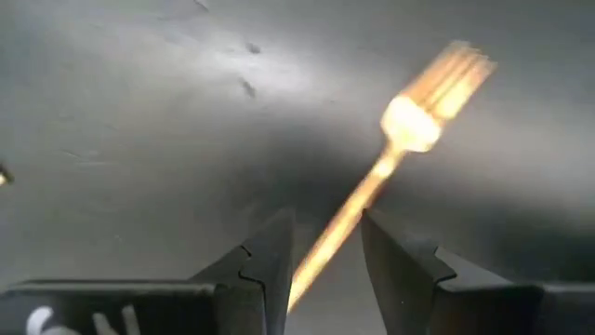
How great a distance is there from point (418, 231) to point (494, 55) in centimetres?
9.9

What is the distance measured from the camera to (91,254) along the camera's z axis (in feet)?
0.505

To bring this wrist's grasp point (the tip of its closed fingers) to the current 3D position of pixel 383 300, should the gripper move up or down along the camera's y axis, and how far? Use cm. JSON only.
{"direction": "down", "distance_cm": 1.9}

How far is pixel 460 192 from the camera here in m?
0.159

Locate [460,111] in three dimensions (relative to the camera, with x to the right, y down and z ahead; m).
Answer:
(0.082, -0.030, 0.156)

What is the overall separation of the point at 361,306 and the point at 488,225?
3.19 inches

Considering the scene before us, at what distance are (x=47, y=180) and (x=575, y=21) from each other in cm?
28.0

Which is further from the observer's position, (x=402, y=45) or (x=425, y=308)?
(x=402, y=45)

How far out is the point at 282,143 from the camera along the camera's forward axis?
15.3 cm

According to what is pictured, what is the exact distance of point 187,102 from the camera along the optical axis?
5.91 inches

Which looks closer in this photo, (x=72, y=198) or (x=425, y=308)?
(x=425, y=308)

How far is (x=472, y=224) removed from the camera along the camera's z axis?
6.31 inches

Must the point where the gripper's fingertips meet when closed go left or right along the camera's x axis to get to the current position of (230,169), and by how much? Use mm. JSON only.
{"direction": "left", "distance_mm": 47}

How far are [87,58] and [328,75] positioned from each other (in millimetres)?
119

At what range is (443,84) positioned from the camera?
0.506 feet

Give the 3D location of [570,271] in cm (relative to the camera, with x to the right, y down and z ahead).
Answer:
(14.8, 5.6, 16.4)

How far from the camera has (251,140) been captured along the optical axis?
0.501 ft

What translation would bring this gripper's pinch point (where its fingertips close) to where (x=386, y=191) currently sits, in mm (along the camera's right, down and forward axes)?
(34, -7, 48)

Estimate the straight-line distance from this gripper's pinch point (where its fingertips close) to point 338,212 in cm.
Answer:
4.9

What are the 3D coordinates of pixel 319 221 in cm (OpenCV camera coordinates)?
(0.9, 2.8, 15.7)

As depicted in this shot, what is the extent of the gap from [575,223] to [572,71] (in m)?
0.081

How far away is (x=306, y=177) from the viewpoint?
0.155m

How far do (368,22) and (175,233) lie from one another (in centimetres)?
14.5

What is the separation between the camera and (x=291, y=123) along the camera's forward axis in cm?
15.3
